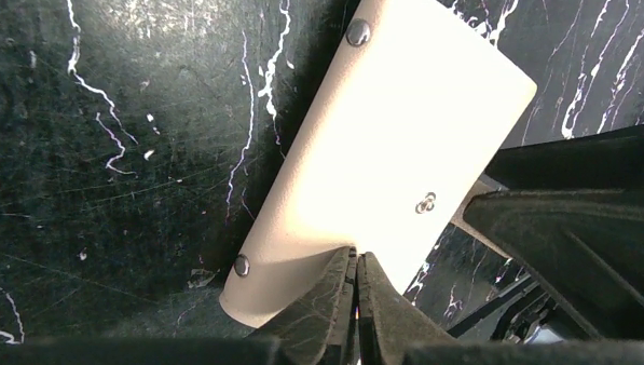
(1) When you look at this photo, can you tell me which of the two, the surface at column 614, row 202 or the surface at column 325, row 127, is positioned farther away from the camera that took it?
Solution: surface at column 614, row 202
(2) Could you estimate how far the surface at column 10, row 139 is from the camera, in millimeters? Number only.
Solution: 93
(3) What distance separates the surface at column 83, row 25 from the camera, in millimeters? Number only.
Solution: 91
(4) From the camera, how far is the surface at column 456, row 233, in millimeters? Number only.
Solution: 240
(5) Work out how far the surface at column 328, row 34 is from the camera's viewpoint. (in millimeters) Number only.
Solution: 125
(6) What's the straight distance from the surface at column 10, row 139 over to the surface at column 325, row 127, in millimeters? Number only.
Solution: 67
(7) How far away from the viewer does the surface at column 597, row 50 sit, in millimeters? Number only.
Solution: 231
